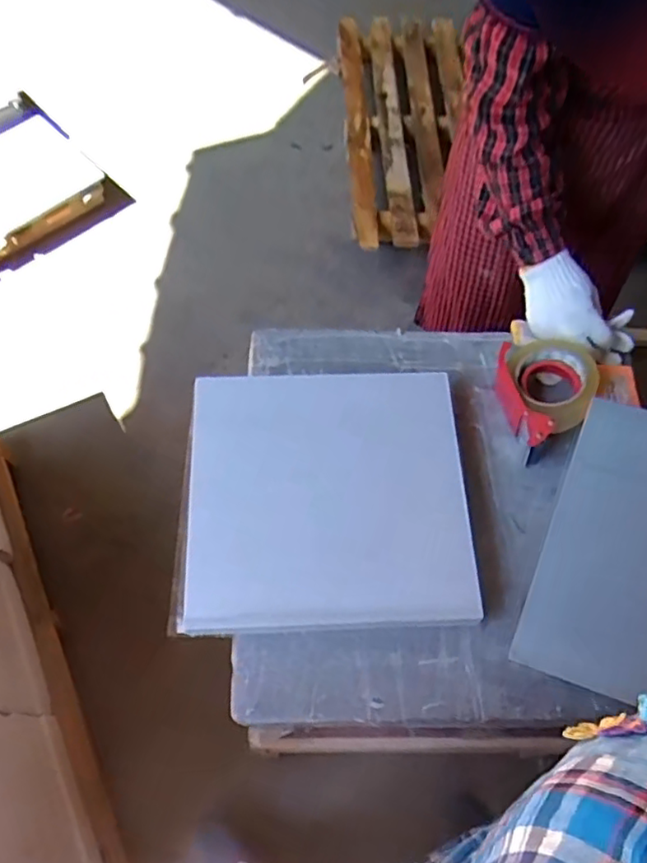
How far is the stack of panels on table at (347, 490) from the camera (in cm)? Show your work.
Edge pixels: (184, 505), (468, 505)
Actual size ~ 31.7 cm
Size in the image = 468 - 184 = 284 px
Focal length ~ 610 px
Distance = focal length * actual size / size in the image = 610 * 31.7 / 284 = 68.1 cm
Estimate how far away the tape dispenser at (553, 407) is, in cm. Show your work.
Edge pixels: (529, 340), (529, 460)
Actual size ~ 14.6 cm
Size in the image = 460 - 340 = 120 px
Distance = focal length * actual size / size in the image = 610 * 14.6 / 120 = 74.2 cm
